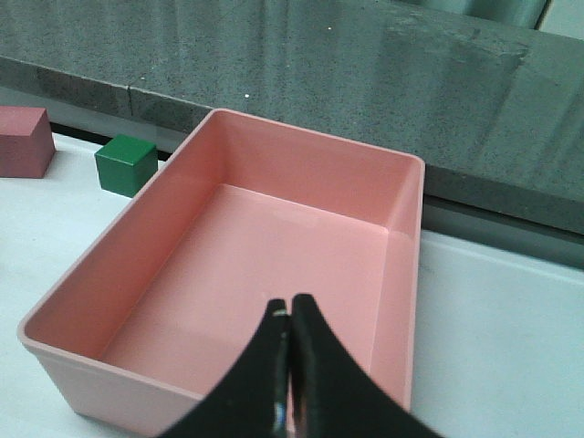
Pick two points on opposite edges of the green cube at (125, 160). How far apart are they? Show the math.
True size ≈ 6.7 cm
Edges: (117, 193), (132, 137)
Apparent size = √((132 - 117)² + (193 - 137)²) = 58 px
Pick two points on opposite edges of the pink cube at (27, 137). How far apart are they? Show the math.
True size ≈ 8.2 cm
Edges: (27, 107), (27, 177)
Apparent size = 177 - 107 = 70 px
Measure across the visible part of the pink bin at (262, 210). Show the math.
True size ≈ 25.1 cm
Edges: (73, 266), (415, 285)
Apparent size = √((415 - 73)² + (285 - 266)²) = 343 px
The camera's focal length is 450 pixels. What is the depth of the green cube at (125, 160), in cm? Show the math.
Distance = focal length · true size / apparent size = 450 · 6.7 / 58 = 52.0 cm
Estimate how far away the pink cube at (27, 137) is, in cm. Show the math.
Distance = focal length · true size / apparent size = 450 · 8.2 / 70 = 52.7 cm
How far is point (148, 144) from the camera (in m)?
0.53
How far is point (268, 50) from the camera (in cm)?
67.5
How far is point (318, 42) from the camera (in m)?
0.73
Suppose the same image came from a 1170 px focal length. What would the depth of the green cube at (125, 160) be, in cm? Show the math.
Distance = focal length · true size / apparent size = 1170 · 6.7 / 58 = 135.2 cm
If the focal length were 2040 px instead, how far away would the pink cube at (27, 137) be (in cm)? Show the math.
Distance = focal length · true size / apparent size = 2040 · 8.2 / 70 = 239.0 cm
